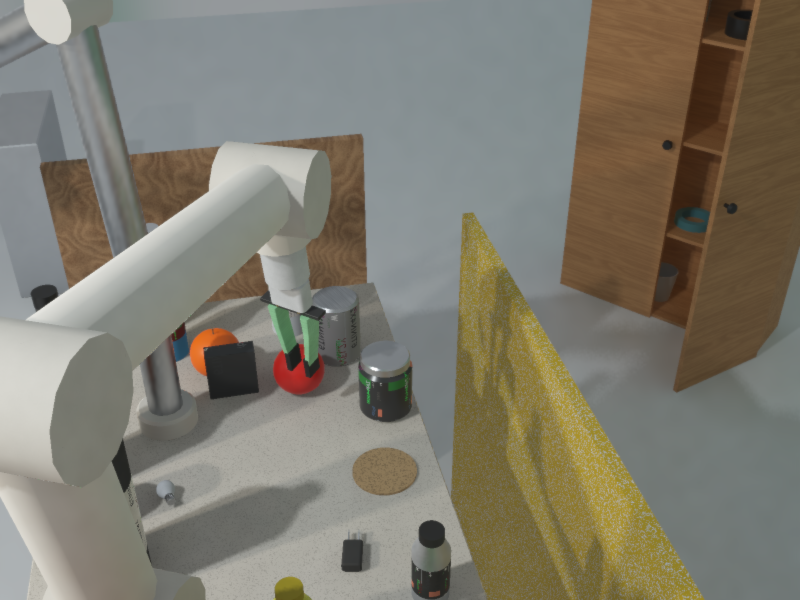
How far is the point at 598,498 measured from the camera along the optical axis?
115.0cm

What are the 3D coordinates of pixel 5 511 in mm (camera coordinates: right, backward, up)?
(-923, -2145, -495)

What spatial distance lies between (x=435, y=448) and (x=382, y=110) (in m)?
2.228

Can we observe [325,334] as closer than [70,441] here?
No

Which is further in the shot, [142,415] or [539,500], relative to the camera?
[539,500]

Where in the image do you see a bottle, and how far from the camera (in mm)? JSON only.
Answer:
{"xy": [431, 563], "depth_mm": 1034}

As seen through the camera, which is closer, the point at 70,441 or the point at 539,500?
the point at 70,441

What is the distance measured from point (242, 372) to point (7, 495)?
2.348ft

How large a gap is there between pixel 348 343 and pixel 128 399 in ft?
2.504

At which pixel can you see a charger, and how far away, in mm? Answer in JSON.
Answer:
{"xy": [352, 554], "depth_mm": 1122}

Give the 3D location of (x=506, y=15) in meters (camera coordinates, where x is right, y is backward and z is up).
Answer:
(0.622, -5.358, 1.663)

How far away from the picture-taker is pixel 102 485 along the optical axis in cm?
69.4

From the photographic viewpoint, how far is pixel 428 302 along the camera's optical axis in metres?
2.867

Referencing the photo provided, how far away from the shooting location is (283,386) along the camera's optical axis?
137.1 cm

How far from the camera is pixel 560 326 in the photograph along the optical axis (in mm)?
2758

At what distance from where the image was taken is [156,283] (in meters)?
0.767

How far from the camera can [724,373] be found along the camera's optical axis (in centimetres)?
256.8

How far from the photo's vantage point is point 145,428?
1306 millimetres

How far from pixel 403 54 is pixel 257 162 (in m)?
3.902
